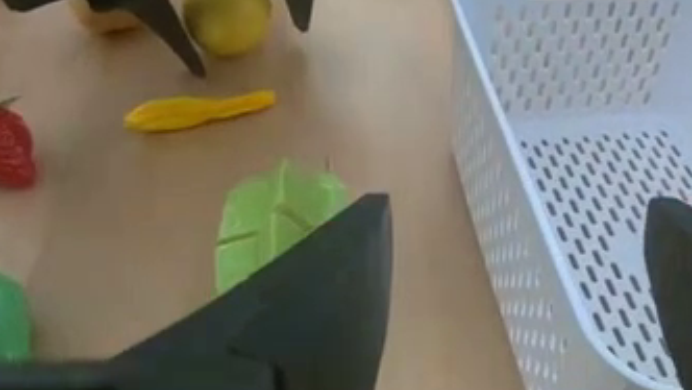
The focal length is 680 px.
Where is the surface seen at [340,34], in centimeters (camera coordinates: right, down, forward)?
(-0.2, -9.3, 38.9)

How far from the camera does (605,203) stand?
30.1cm

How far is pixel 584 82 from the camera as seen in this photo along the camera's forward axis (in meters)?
0.321

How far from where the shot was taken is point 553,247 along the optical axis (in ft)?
0.589

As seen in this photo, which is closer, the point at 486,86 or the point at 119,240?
the point at 486,86

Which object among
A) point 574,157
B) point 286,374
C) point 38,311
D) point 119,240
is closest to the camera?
point 286,374

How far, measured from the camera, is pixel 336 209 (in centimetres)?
25.8

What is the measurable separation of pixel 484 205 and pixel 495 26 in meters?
0.088

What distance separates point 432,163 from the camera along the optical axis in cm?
32.1

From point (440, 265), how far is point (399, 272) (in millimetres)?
18

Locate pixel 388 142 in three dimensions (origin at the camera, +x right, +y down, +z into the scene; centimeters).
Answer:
(2.2, -2.6, 33.1)

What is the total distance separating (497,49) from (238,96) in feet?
0.416

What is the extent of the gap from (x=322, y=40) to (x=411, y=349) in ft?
0.640

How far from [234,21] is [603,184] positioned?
0.661ft

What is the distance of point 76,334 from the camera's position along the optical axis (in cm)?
26.5

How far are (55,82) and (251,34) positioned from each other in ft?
0.320

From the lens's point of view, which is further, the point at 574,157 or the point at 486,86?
the point at 574,157

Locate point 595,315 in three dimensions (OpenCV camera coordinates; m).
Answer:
(0.099, 0.048, 0.263)

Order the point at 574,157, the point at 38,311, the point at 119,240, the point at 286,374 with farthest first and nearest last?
the point at 574,157, the point at 119,240, the point at 38,311, the point at 286,374

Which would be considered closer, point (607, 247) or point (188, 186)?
point (607, 247)

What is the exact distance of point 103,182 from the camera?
1.027ft

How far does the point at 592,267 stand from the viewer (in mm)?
278

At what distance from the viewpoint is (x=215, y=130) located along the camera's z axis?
33.5 centimetres
